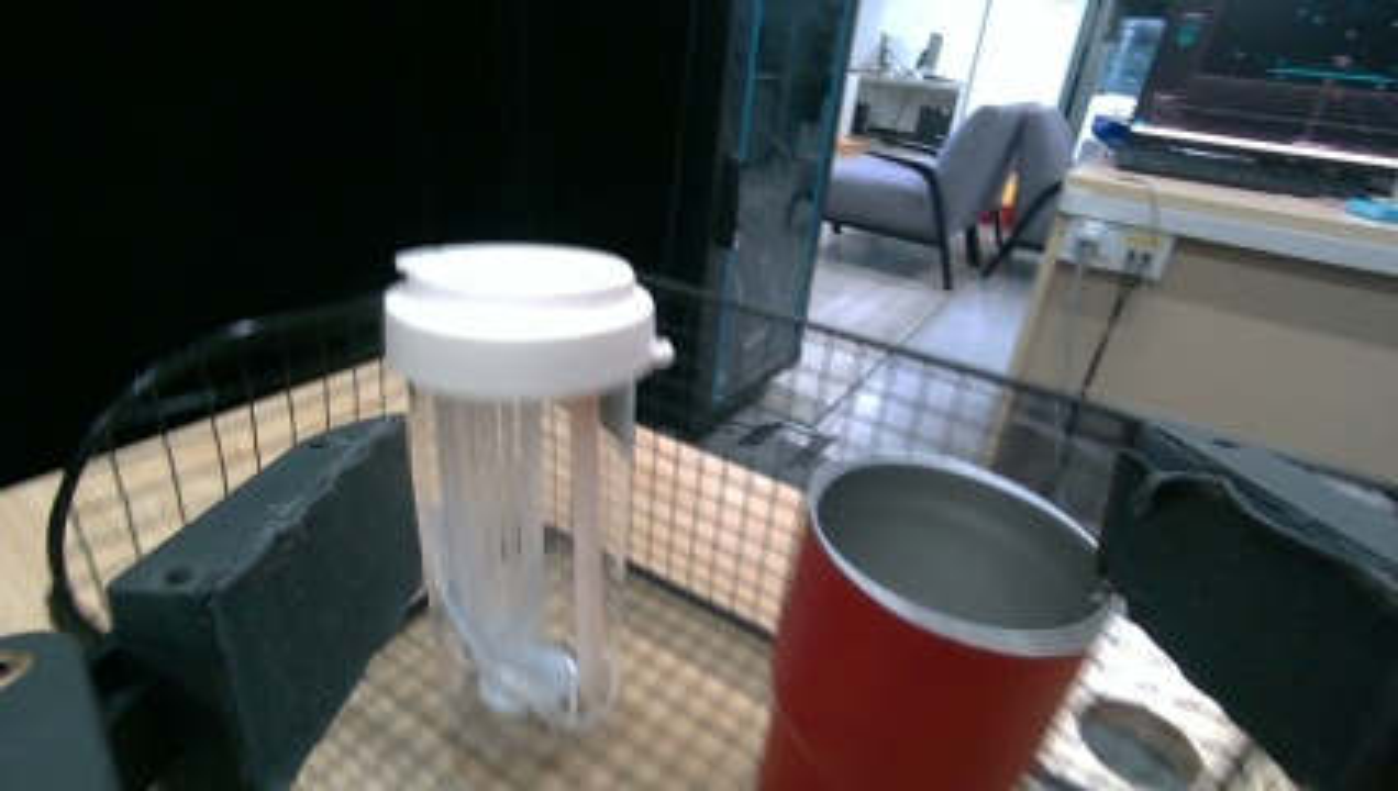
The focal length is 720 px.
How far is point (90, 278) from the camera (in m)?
0.891
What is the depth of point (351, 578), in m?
0.073
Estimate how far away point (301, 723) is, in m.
0.065
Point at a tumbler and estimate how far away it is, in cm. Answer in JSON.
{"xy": [921, 657], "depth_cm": 16.7}
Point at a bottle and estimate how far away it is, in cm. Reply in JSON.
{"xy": [512, 479], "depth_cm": 21.8}
